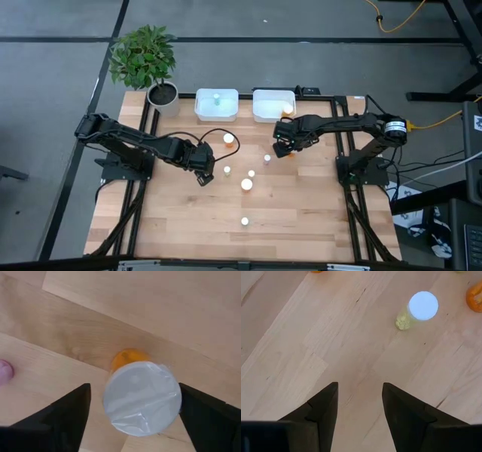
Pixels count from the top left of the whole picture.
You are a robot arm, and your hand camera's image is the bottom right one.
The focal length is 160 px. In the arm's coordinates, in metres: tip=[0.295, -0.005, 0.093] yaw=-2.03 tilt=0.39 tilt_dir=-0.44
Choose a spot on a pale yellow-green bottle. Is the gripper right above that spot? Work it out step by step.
Pale yellow-green bottle: pixel (419, 307)
Spot straight below the gripper: (354, 380)
Gap right in the image ≈ 0.058 m
Gap up in the image ≈ 0.072 m
Image right, in the arm's axes = (cos(yaw), sin(yaw)) = (cos(-2.03), sin(-2.03)) = (-0.443, -0.896)
Image up, in the arm's axes = (-sin(yaw), cos(yaw)) = (0.896, -0.443)
Move = gap right × image right + gap up × image up = 0.058 × (-0.443, -0.896) + 0.072 × (0.896, -0.443) = (0.039, -0.084) m
Target = tip + move = (0.295, -0.005) + (0.039, -0.084) = (0.334, -0.089) m
Length of the move = √(0.039² + (-0.084)²) = 0.093 m
Lined up (within 0.02 m)? 0.093 ≥ 0.02, so no
